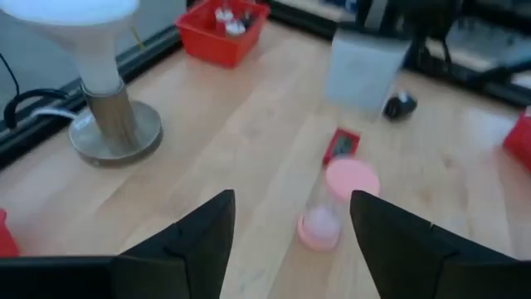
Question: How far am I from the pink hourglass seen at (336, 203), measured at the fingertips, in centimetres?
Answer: roughly 11.3 cm

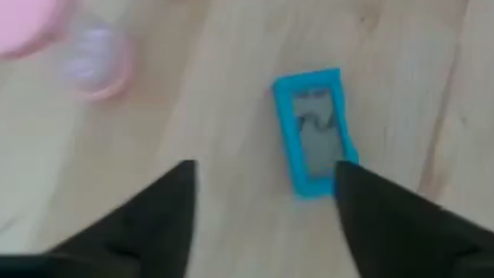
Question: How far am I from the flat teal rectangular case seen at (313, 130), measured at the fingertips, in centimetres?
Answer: roughly 10.4 cm

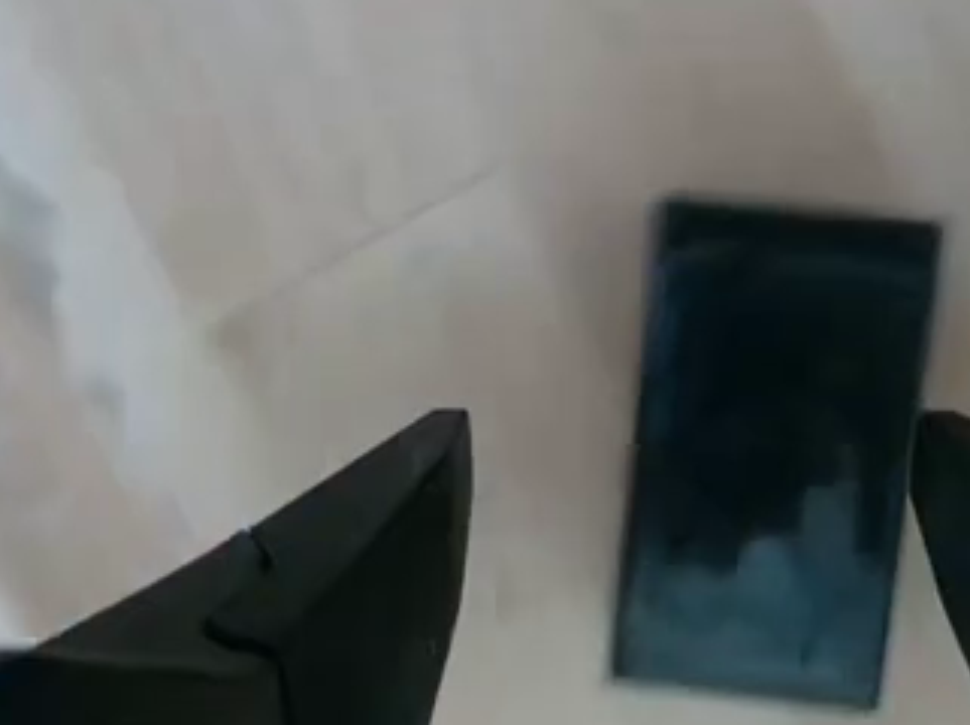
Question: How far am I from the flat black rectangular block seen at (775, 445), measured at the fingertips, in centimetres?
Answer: roughly 1.3 cm

